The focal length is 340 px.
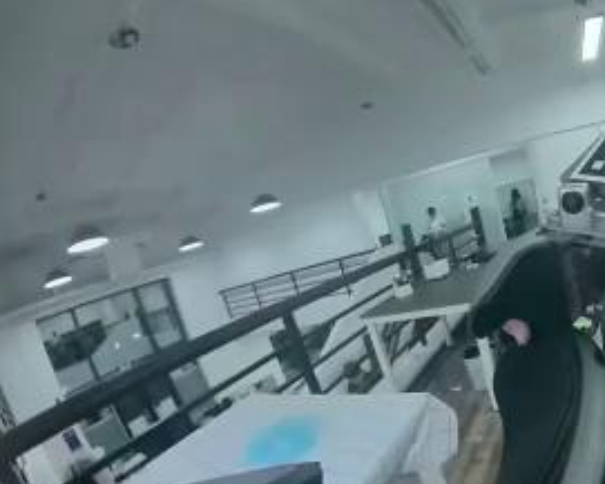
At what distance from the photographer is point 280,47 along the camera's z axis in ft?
12.284

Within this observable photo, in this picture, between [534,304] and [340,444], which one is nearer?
[534,304]

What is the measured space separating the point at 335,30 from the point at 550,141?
3.596 m

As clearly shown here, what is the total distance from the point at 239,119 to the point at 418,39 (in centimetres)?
272.5

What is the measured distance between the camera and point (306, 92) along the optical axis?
16.275 ft

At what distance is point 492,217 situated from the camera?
5078 mm

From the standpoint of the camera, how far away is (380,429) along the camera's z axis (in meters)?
0.752

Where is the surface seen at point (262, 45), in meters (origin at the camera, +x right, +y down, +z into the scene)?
(-0.544, -2.075, 3.653)

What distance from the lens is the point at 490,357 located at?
1.649m

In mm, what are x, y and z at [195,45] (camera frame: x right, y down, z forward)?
(-1167, -1913, 3420)

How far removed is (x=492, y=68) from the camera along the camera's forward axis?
14.689ft

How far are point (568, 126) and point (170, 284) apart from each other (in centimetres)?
793.5

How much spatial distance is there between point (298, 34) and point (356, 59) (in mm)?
973

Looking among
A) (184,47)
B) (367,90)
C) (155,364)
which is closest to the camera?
(155,364)

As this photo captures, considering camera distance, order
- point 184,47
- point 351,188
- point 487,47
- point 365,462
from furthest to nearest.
point 351,188, point 487,47, point 184,47, point 365,462

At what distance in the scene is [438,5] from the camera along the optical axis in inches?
114.39

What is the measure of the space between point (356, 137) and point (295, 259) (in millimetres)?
2577

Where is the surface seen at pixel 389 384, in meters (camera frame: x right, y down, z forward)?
(0.537, 0.972, 2.136)

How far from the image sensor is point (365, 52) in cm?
403.4

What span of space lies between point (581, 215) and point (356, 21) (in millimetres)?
3935

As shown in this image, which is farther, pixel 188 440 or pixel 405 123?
pixel 405 123

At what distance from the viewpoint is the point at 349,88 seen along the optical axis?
4.978m

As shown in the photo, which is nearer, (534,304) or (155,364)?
(534,304)
